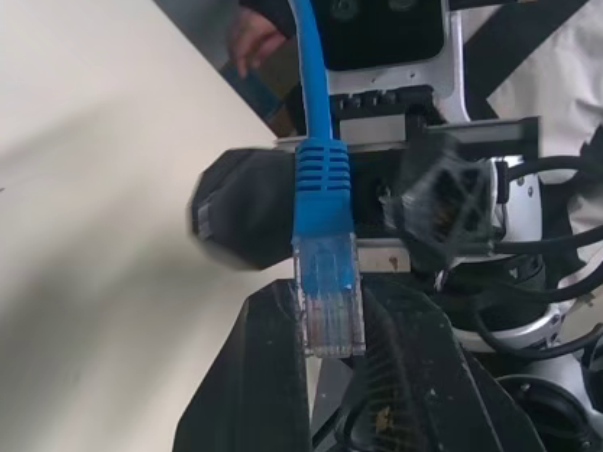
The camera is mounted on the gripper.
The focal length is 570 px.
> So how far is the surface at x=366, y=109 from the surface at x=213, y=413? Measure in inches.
I'd say 5.2 in.
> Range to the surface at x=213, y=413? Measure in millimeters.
I'd estimate 65 mm.
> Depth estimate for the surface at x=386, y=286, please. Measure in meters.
The surface at x=386, y=286 sits about 0.093 m away.
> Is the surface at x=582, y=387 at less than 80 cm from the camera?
yes
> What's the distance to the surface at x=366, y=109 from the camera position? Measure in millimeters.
The depth is 181 mm.
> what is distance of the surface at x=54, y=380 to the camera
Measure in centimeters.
Around 21.2 cm.
